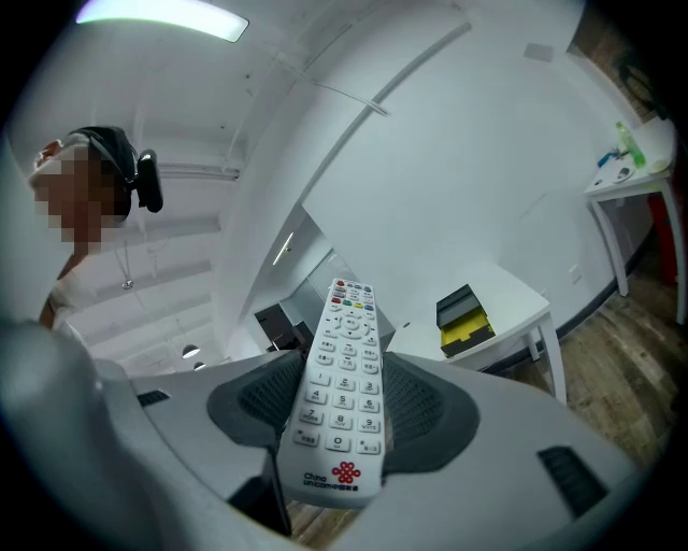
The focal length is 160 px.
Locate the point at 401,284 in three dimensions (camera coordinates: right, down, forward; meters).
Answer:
(0.426, 0.074, 1.124)

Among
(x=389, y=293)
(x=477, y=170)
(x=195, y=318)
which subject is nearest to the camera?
(x=477, y=170)

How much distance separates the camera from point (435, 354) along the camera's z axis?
560mm

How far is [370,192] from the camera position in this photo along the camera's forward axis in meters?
1.076

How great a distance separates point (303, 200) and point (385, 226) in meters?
0.807

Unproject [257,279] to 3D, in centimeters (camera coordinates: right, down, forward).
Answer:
(-120.3, 7.1, 216.0)

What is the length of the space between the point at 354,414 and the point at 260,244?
2.083m

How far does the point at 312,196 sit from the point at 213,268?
3.246 meters

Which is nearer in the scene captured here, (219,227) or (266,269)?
(266,269)

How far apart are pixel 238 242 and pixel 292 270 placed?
207.1 cm

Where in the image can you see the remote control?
(335, 431)

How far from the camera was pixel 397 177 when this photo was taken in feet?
3.122

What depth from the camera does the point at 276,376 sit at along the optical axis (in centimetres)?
7.0

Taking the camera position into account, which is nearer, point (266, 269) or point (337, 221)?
point (337, 221)

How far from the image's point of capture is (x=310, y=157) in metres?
1.200

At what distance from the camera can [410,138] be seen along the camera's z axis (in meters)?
0.829

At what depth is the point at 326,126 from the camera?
1045mm

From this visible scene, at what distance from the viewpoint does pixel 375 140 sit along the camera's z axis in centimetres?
94.2
